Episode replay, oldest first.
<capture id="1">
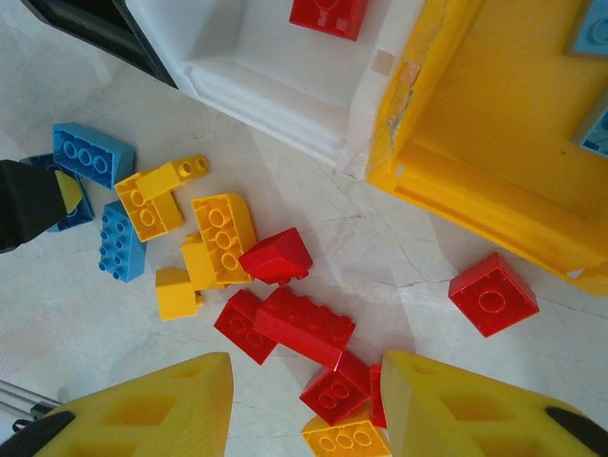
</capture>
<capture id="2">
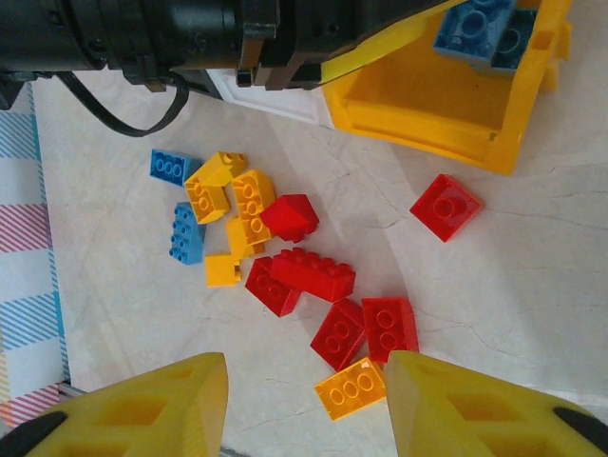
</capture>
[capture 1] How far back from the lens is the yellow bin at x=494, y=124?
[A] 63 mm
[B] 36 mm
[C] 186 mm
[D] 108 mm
[C] 186 mm
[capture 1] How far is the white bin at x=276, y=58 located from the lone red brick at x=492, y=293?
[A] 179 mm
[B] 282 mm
[A] 179 mm
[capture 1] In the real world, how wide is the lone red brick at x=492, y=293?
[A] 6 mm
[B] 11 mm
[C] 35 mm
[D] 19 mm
[C] 35 mm
